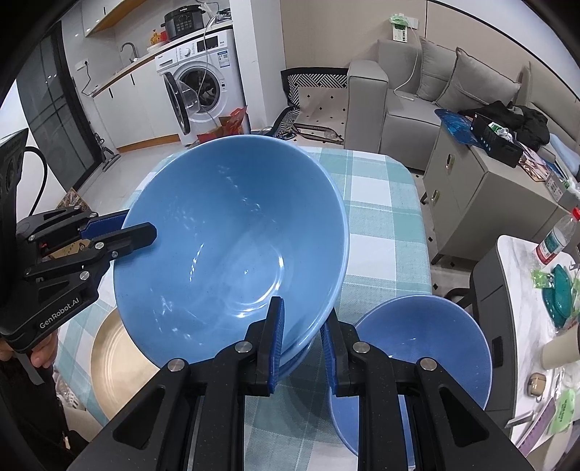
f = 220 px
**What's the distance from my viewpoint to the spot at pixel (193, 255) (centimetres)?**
17.3 centimetres.

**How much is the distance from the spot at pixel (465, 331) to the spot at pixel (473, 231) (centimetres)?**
51.9 centimetres.

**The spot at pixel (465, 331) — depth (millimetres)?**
161 millimetres.

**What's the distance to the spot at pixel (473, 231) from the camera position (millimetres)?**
514 millimetres.

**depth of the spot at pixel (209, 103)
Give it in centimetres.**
110.2 centimetres.

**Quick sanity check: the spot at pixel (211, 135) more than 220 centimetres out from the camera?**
Nope.

